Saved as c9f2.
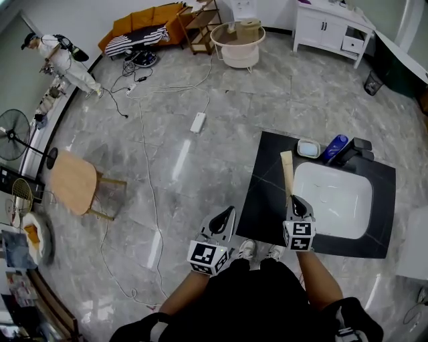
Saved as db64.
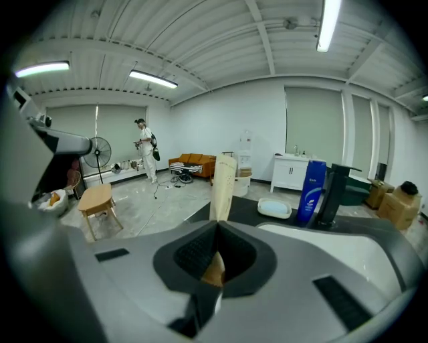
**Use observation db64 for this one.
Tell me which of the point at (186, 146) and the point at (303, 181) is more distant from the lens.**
the point at (186, 146)

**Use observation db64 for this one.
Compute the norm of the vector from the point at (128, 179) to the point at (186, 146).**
~2.52 metres

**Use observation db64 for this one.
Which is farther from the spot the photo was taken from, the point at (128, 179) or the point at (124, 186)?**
the point at (128, 179)

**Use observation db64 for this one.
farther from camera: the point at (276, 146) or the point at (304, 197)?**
the point at (276, 146)

